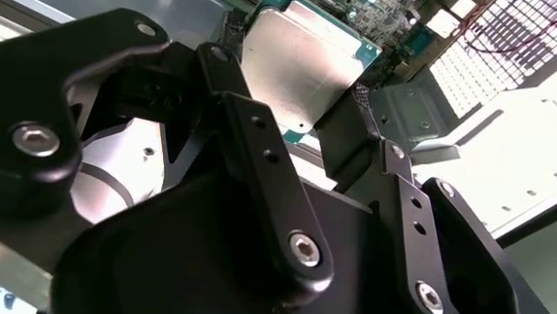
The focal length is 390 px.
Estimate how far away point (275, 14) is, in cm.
13.8
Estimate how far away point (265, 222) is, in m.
0.069
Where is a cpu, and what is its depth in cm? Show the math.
Location: (305, 59)
Edge pixels: (248, 31), (341, 94)
Size in the image = √((341 − 248)² + (94 − 31)²) = 112 px
Real size ≈ 4.6 cm
Distance = focal length × real size ÷ size in the image = 390 × 4.6 ÷ 112 = 16.0 cm
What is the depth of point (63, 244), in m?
0.065
